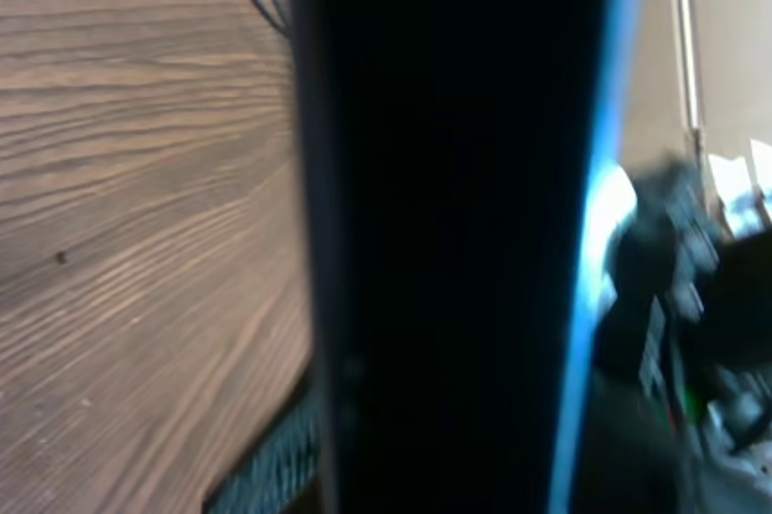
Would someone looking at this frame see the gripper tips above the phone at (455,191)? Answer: No.
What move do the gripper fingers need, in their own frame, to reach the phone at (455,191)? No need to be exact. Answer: 0 centimeters right, 4 centimeters up and 1 centimeter back in the hand's frame.
